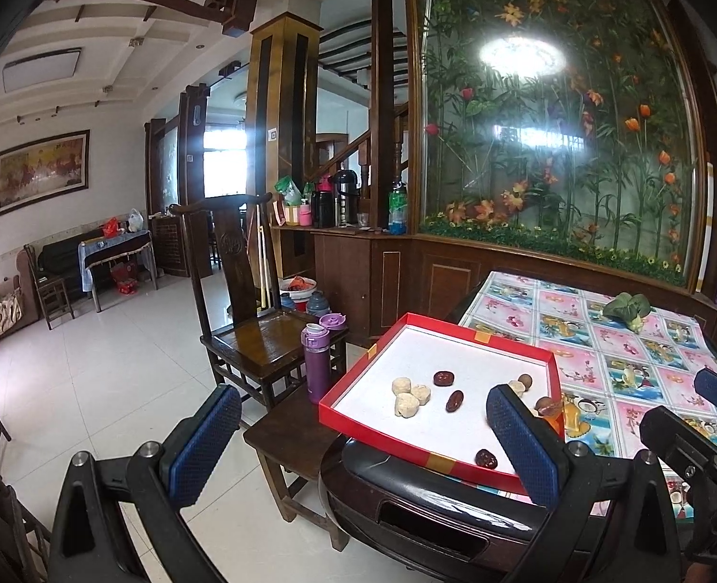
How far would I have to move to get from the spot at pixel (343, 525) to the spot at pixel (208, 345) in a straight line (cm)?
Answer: 87.8 cm
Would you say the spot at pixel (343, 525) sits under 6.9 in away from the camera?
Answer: no
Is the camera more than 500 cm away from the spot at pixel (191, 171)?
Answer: no
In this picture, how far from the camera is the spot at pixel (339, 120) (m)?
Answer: 4.816 m
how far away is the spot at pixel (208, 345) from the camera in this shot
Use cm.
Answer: 94.3 cm
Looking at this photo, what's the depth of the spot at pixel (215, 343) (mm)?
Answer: 945 mm
